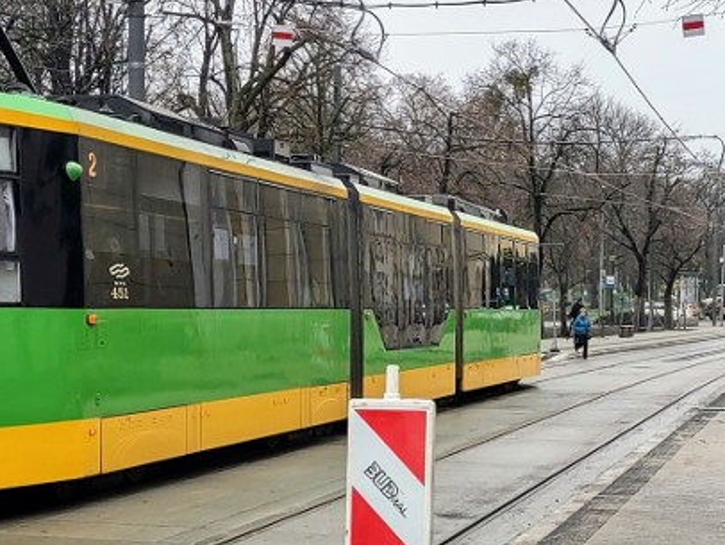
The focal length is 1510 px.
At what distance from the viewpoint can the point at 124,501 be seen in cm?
1346

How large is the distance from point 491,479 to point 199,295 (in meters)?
3.47

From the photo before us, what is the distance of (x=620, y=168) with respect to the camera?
2716 inches

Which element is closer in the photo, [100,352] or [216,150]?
[100,352]

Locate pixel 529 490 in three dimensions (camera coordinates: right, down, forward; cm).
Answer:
(158, 206, 1423)

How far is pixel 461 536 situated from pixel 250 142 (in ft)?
24.8

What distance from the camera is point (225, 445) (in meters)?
16.2

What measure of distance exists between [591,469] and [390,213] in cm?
706

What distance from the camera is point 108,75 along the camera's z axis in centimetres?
3275

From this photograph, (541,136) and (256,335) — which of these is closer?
(256,335)

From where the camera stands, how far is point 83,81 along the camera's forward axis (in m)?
32.1

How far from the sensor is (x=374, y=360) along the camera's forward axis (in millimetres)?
21098

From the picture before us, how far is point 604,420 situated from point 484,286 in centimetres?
591

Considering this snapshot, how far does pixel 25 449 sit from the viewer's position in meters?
11.8

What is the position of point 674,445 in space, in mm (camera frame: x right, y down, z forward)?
(3816, 2127, 18578)

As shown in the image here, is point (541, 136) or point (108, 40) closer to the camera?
point (108, 40)

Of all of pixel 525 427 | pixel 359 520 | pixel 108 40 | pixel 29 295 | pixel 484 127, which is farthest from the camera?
pixel 484 127

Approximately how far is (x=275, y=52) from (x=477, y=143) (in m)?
14.3

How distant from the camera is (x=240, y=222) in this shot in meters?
16.3

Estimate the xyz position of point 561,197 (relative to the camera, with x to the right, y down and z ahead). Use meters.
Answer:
(8.80, -3.29, 67.80)

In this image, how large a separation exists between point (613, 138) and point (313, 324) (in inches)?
1709

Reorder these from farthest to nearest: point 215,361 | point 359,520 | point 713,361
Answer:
point 713,361
point 215,361
point 359,520

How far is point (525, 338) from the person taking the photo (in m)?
32.4
